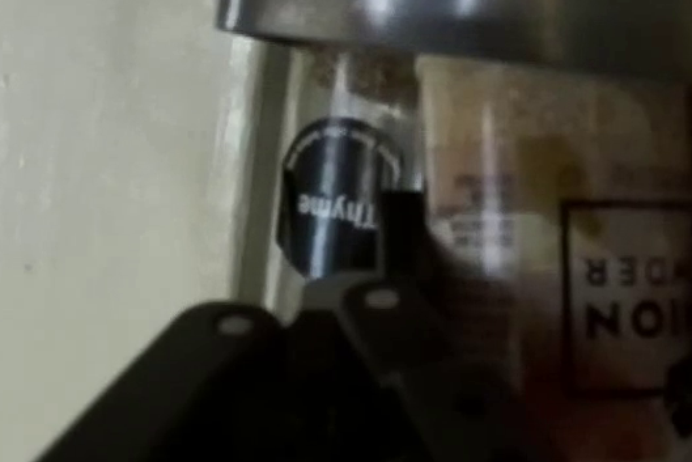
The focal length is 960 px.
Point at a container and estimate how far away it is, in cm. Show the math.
Location: (552, 145)
Edges: (447, 266), (690, 256)
Apparent size = √((690 - 447)² + (266 - 256)²) = 243 px
Actual size ≈ 3.8 cm
Distance from the camera = focal length × actual size / apparent size = 960 × 3.8 / 243 = 15.0 cm
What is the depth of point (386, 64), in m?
0.177
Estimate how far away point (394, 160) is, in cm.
17.6
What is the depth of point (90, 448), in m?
0.095
